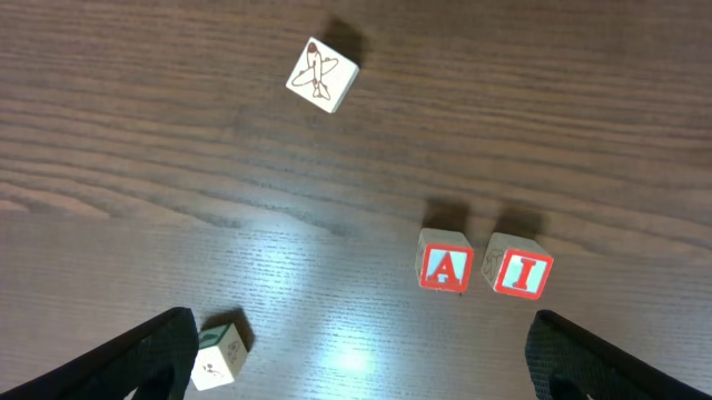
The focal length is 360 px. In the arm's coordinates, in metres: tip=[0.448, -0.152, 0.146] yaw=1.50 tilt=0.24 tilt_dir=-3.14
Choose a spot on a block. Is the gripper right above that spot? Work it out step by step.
Block: pixel (325, 72)
Spot straight below the gripper: (361, 200)
Offset right in the picture: about -0.021 m
Offset up in the picture: about 0.079 m
Picture right, in the arm's axes = (cos(yaw), sin(yaw)) = (cos(1.50), sin(1.50)) = (0.071, 0.997)
Picture up, in the arm's axes = (-sin(yaw), cos(yaw)) = (-0.997, 0.071)
Move = offset right * picture right + offset up * picture up = -0.021 * (0.071, 0.997) + 0.079 * (-0.997, 0.071) = (-0.080, -0.015) m
New position = tip + move = (0.448, -0.152) + (-0.080, -0.015) = (0.368, -0.167) m
Length of the move = sqrt((-0.080)^2 + (-0.015)^2) = 0.081 m
Lined up (within 0.02 m)? 0.081 >= 0.02, so no
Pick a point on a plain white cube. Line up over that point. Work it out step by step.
Plain white cube: pixel (220, 356)
Spot straight below the gripper: (361, 200)
Offset right in the picture: about -0.096 m
Offset up in the picture: about -0.106 m
Picture right, in the arm's axes = (cos(yaw), sin(yaw)) = (cos(1.50), sin(1.50)) = (0.071, 0.997)
Picture up, in the arm's axes = (-sin(yaw), cos(yaw)) = (-0.997, 0.071)
Move = offset right * picture right + offset up * picture up = -0.096 * (0.071, 0.997) + (-0.106) * (-0.997, 0.071) = (0.099, -0.103) m
New position = tip + move = (0.448, -0.152) + (0.099, -0.103) = (0.547, -0.255) m
Length of the move = sqrt(0.099^2 + (-0.103)^2) = 0.143 m
Lined up before the move (within 0.02 m)? 0.143 >= 0.02, so no
